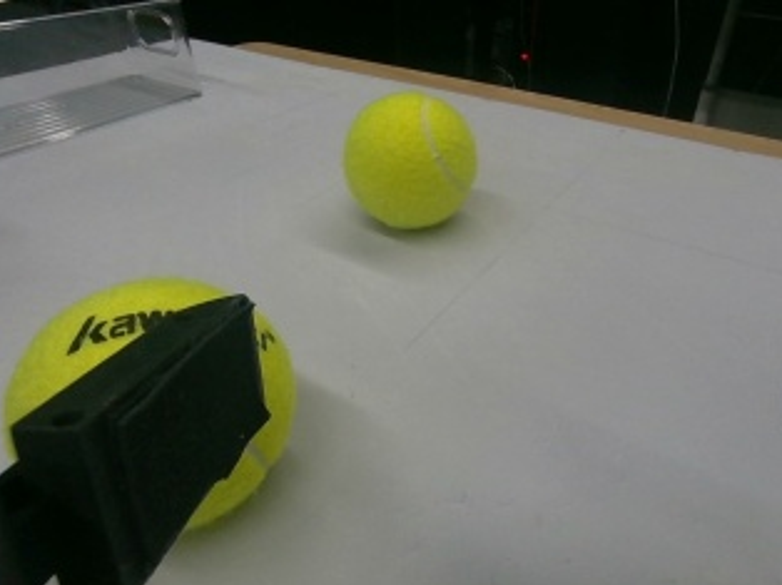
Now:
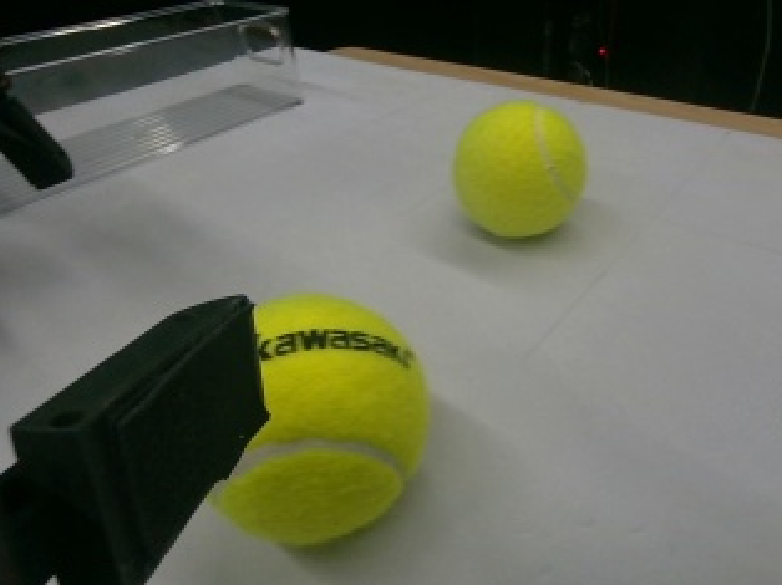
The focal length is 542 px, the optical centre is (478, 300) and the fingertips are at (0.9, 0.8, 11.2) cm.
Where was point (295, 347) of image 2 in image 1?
[132, 329]
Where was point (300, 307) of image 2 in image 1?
[144, 288]
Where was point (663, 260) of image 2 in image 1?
[553, 248]
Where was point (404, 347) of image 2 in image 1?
[263, 329]
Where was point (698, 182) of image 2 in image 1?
[591, 175]
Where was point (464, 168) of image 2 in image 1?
[352, 157]
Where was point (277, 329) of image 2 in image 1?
[115, 311]
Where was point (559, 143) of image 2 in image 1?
[445, 132]
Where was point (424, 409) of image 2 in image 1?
[286, 393]
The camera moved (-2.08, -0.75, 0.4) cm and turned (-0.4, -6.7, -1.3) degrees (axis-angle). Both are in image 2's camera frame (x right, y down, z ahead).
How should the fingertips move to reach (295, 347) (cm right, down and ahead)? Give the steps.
In image 1: (132, 329)
Lens distortion: small
Without the rotation = (132, 329) rotated by (0.4, 6.7, 1.3) degrees = (215, 317)
Shift in x = 215 - 295 = -80 px
Pixels from centre = 215 - 478 = -263 px
Depth = (focal length * move right - pixels from centre * move ahead) / shift = (542 * (-2.08) - (-263) * 0.4) / (-80) = (-1127.36 - (-105.2)) / (-80) = -1022.16 / (-80) = 12.8 cm
Right of the camera = (x - centre x) * depth / focal length = (295 - 478) * 12.8 / 542 = -4.3 cm
Down from the camera = (y - centre y) * depth / focal length = (347 - 300) * 12.8 / 542 = 1.1 cm
From the fingertips = (right, down, depth) - fingertips = (-4.3, 1.1, 12.8) - (0.9, 0.8, 11.2) = (-5.2, 0.3, 1.6) cm
Is that point where the fingertips would close? no
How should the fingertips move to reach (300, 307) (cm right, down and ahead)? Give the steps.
In image 1: (144, 288)
Lens distortion: small
Without the rotation = (144, 288) rotated by (0.4, 6.7, 1.3) degrees = (226, 279)
Shift in x = 226 - 300 = -74 px
Pixels from centre = 226 - 478 = -252 px
Depth = (focal length * move right - pixels from centre * move ahead) / shift = (542 * (-2.08) - (-252) * 0.4) / (-74) = (-1127.36 - (-100.8)) / (-74) = -1026.56 / (-74) = 13.9 cm
Right of the camera = (x - centre x) * depth / focal length = (300 - 478) * 13.9 / 542 = -4.6 cm
Down from the camera = (y - centre y) * depth / focal length = (307 - 300) * 13.9 / 542 = 0.2 cm
From the fingertips = (right, down, depth) - fingertips = (-4.6, 0.2, 13.9) - (0.9, 0.8, 11.2) = (-5.5, -0.6, 2.7) cm
Is that point where the fingertips would close? no
